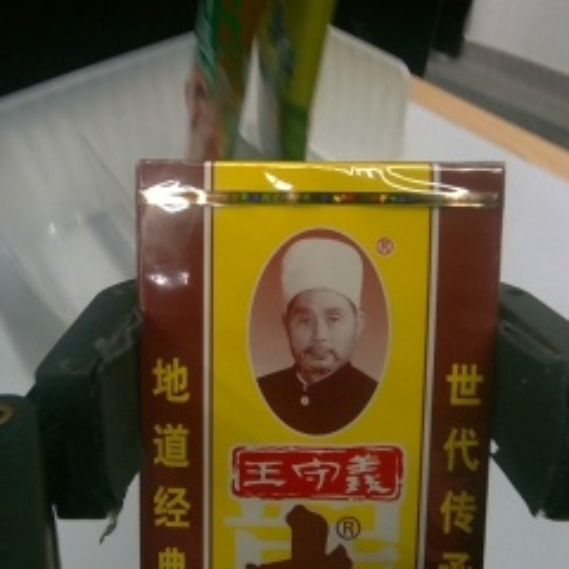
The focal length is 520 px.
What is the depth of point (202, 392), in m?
0.086
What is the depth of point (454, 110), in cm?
46.1
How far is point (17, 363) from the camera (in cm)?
28.6
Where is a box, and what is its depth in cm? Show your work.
Position in the image: (321, 264)
Edge pixels: (143, 365), (491, 365)
Size in the image = 491 - 143 = 348 px
Real size ≈ 5.7 cm
Depth = focal length · real size / size in the image = 520 · 5.7 / 348 = 8.5 cm
